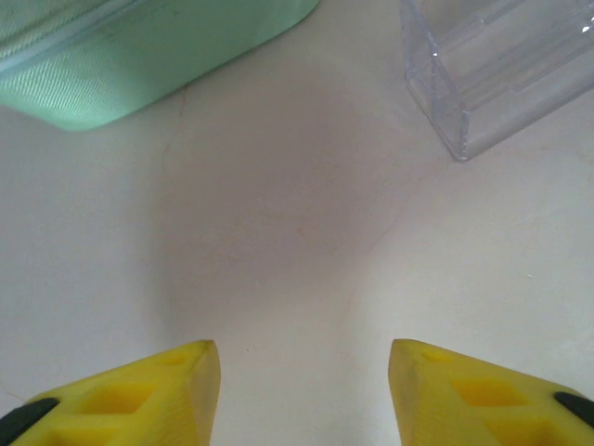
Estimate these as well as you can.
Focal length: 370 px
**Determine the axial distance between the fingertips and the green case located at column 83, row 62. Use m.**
The green case located at column 83, row 62: 0.141 m.

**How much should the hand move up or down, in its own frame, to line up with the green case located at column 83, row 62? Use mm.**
Move 65 mm up.

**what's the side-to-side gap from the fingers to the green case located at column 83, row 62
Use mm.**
Maybe 117 mm left.

